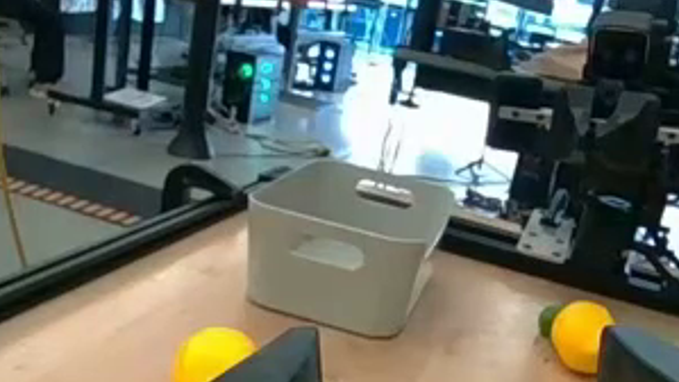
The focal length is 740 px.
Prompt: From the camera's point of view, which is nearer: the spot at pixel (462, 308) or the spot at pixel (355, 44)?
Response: spot at pixel (462, 308)

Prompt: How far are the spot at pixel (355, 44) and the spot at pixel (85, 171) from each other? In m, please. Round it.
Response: 1.9

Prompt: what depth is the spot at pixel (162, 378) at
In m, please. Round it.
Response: 0.4

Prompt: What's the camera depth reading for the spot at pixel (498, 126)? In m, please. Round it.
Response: 0.6

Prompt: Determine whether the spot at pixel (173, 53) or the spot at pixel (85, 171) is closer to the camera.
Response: spot at pixel (85, 171)

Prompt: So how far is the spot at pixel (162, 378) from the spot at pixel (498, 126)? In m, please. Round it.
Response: 0.3

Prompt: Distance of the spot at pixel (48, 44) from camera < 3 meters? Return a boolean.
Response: False

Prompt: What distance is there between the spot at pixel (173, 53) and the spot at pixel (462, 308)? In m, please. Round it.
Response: 4.8

